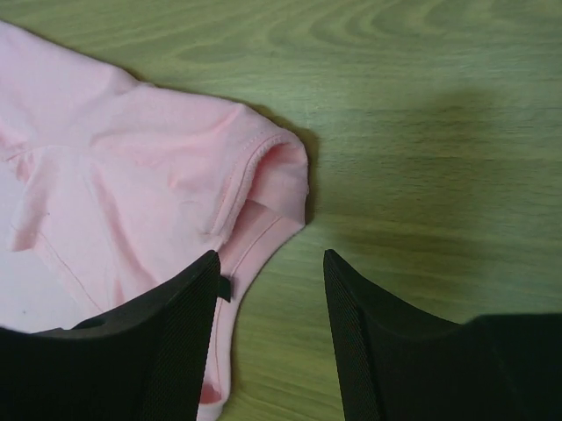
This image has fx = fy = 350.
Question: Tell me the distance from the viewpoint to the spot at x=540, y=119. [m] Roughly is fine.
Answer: around 0.13 m

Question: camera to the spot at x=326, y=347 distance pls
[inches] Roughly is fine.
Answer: around 8 in

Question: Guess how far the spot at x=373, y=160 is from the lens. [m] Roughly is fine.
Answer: around 0.16 m

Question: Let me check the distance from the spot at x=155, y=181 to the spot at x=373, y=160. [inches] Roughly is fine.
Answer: around 5 in

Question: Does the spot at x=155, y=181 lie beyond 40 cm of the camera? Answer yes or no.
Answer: no

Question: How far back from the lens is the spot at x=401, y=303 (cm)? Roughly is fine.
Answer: around 9 cm

